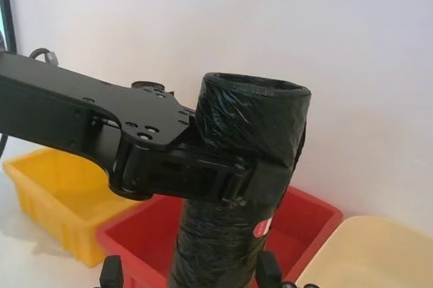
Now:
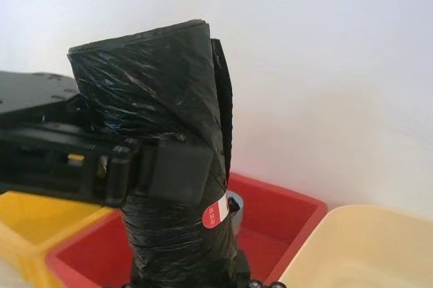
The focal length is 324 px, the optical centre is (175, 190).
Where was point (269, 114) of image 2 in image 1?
hidden
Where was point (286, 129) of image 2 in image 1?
[315, 139]
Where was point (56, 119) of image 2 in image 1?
[186, 143]
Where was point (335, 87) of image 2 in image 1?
[368, 109]
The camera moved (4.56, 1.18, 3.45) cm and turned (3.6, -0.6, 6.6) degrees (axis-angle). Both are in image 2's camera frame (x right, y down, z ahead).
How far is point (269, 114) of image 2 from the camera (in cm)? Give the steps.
Same point in image 1: hidden, so can't triangulate
Estimated depth ~ 38.8 cm
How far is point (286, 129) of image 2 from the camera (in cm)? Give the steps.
Same point in image 1: (315, 139)
Lens distortion: small
With the camera's turn undone = (315, 139) rotated by (-3.6, 0.6, -6.6) degrees = (312, 144)
Parallax in x = 312 - 286 = 26 px
Pixels from centre = 312 - 175 = 137 px
Depth = (focal length * move right - pixels from centre * move ahead) / parallax = (324 * 4.56 - 137 * 3.45) / 26 = (1477.44 - 472.65) / 26 = 1004.79 / 26 = 38.6 cm
